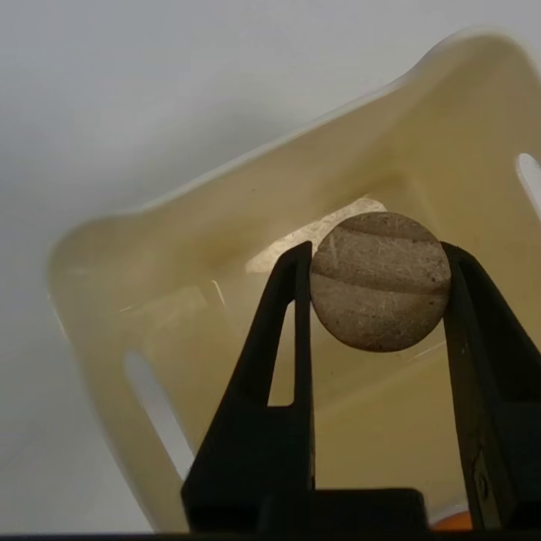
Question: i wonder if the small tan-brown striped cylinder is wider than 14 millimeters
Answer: yes

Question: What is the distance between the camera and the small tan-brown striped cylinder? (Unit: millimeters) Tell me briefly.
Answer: It's roughly 111 millimeters from the lens.

